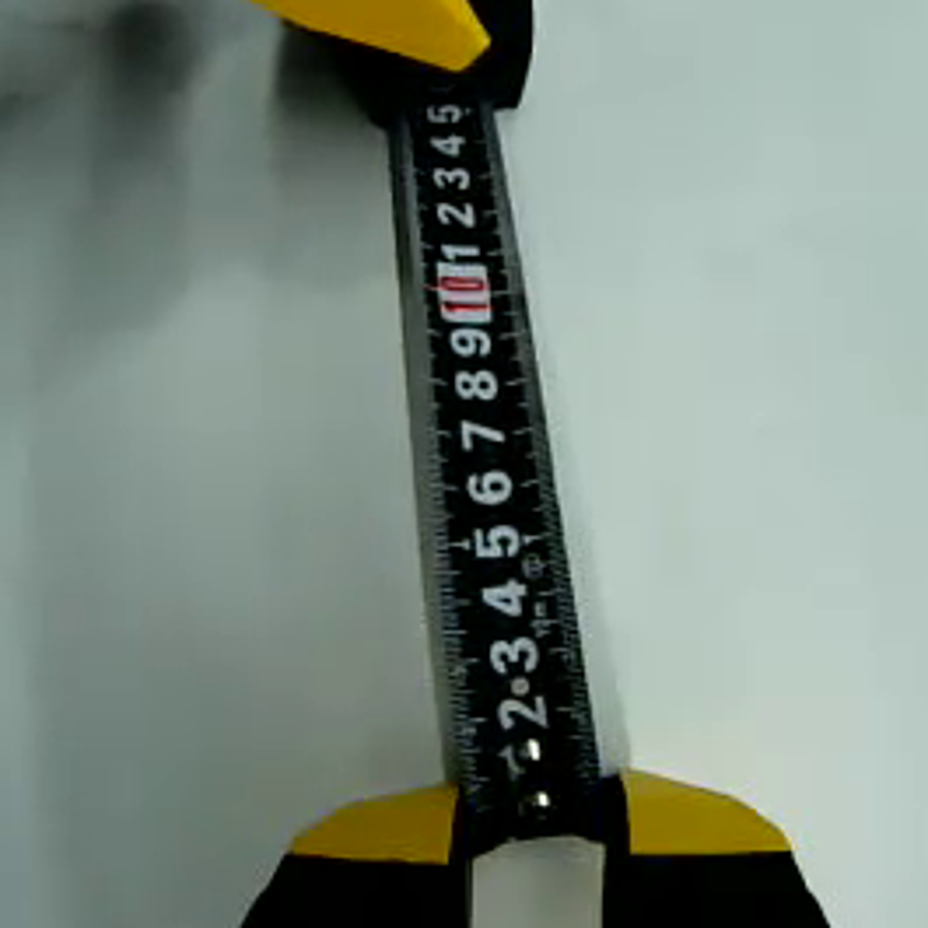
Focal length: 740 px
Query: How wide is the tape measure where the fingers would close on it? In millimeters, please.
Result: 21 mm.
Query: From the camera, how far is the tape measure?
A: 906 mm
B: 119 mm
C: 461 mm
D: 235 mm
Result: B
